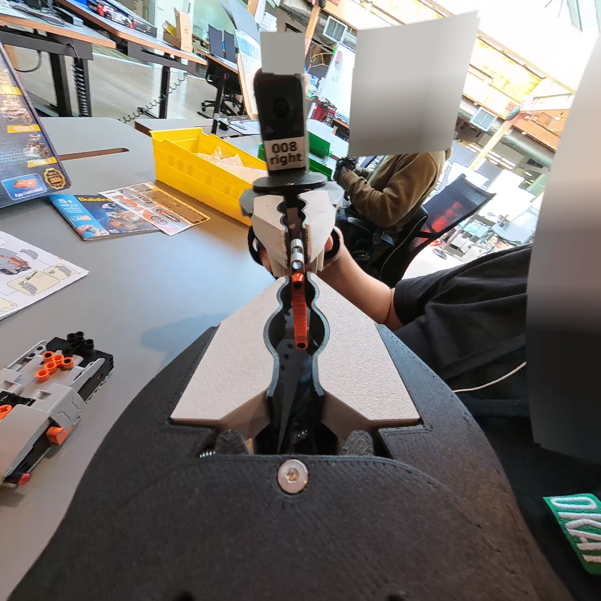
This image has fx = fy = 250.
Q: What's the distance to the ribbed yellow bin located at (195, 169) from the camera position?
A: It's 57.3 centimetres away.
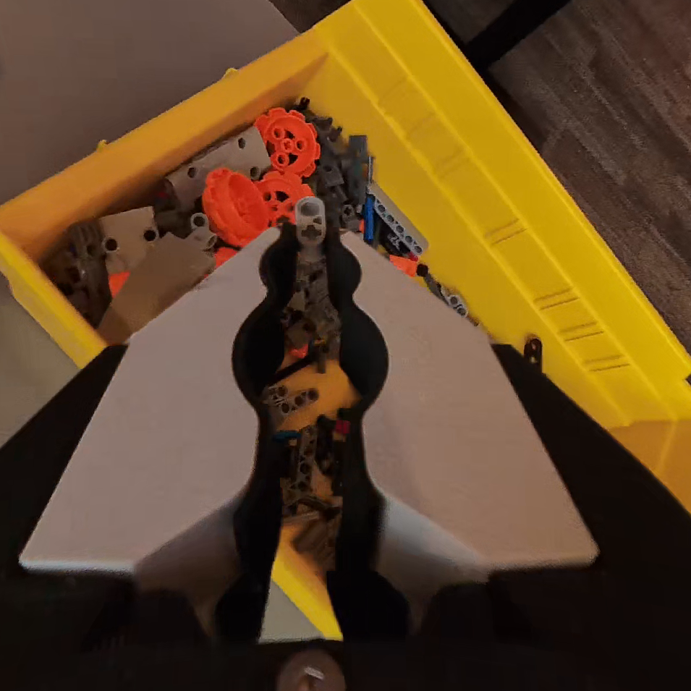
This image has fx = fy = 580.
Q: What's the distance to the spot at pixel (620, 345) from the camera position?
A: It's 31.9 centimetres away.
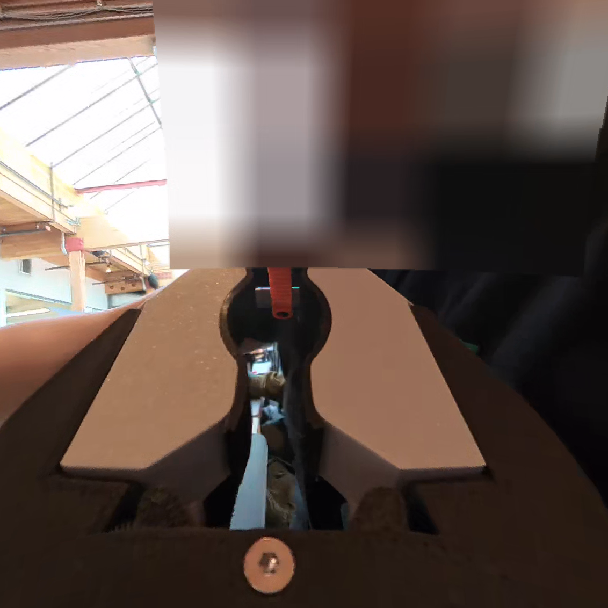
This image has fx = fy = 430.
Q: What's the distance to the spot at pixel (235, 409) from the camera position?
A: It's 7.5 centimetres away.
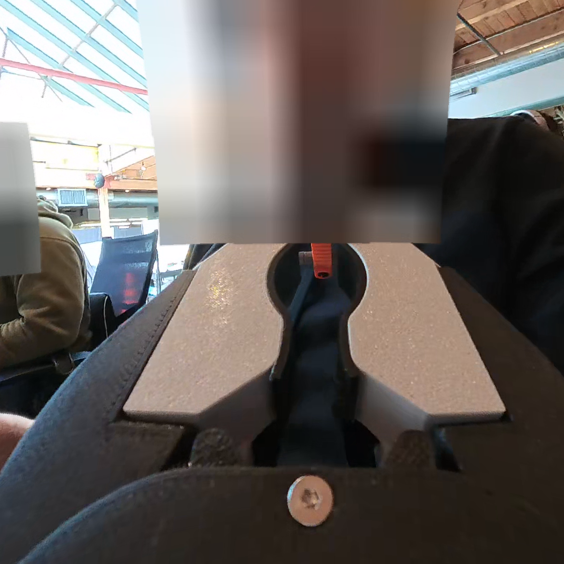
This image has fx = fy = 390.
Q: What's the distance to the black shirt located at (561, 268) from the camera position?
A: It's 25.4 centimetres away.
